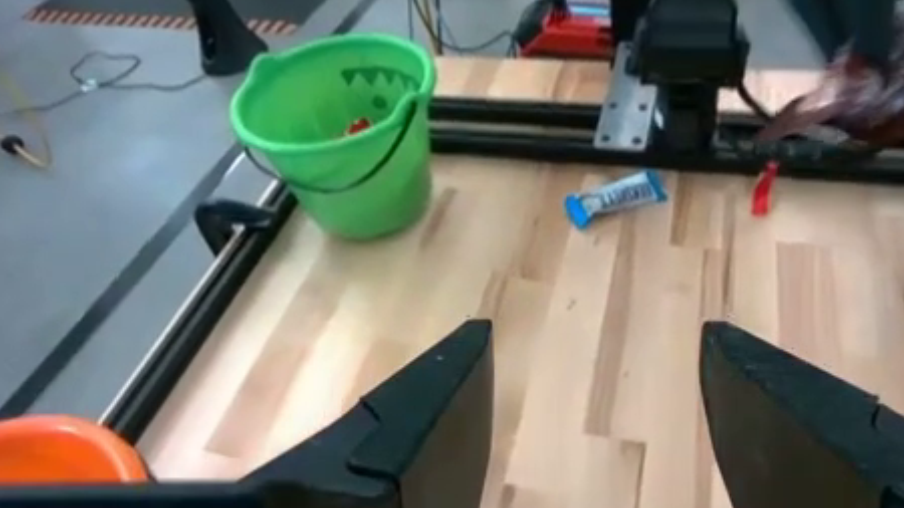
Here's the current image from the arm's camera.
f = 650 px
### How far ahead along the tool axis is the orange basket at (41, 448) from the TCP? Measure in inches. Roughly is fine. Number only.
7

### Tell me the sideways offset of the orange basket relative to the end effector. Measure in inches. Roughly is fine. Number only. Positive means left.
11

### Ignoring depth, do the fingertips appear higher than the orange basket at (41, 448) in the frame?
yes

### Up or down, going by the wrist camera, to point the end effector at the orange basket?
down

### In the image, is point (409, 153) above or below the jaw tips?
above

